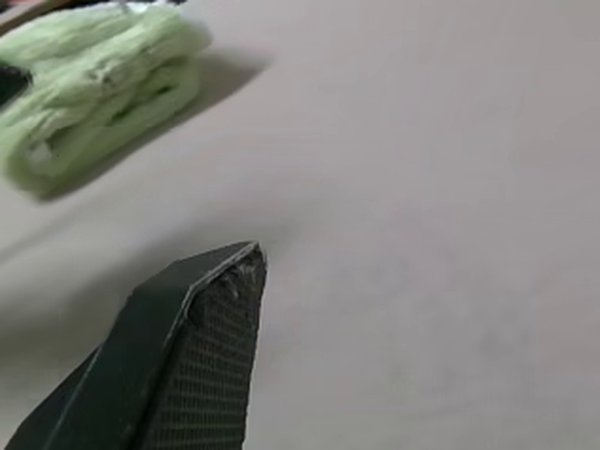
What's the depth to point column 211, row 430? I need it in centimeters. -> approximately 8.0cm
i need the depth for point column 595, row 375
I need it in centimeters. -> approximately 20.3cm
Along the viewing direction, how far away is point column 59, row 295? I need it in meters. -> approximately 0.363m
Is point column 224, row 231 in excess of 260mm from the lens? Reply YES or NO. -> YES
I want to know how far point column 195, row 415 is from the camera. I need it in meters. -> approximately 0.076m
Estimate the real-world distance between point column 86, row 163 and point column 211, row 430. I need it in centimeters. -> approximately 42.4cm
